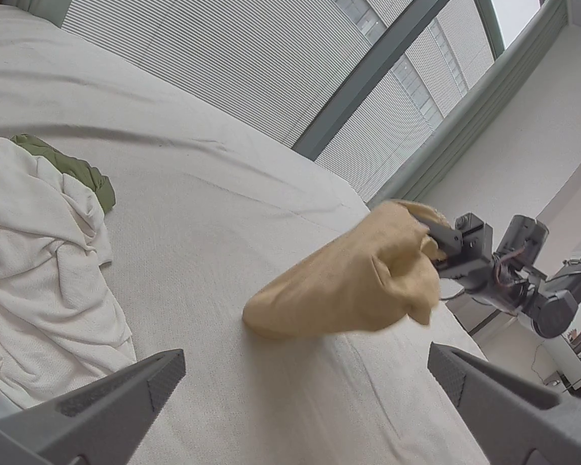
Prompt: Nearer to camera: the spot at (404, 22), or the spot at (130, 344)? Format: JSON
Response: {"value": "spot at (130, 344)"}

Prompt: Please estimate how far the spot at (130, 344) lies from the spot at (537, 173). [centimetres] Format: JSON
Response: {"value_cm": 233.2}

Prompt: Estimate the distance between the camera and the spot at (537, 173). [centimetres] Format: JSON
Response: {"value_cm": 140.3}

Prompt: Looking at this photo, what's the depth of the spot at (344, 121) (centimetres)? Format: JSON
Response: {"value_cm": 136.6}

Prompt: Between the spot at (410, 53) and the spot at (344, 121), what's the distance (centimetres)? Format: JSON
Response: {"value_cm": 56.9}

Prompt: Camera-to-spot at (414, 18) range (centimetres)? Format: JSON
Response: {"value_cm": 107.0}

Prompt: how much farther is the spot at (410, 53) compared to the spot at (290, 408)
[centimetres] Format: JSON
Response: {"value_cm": 92.6}

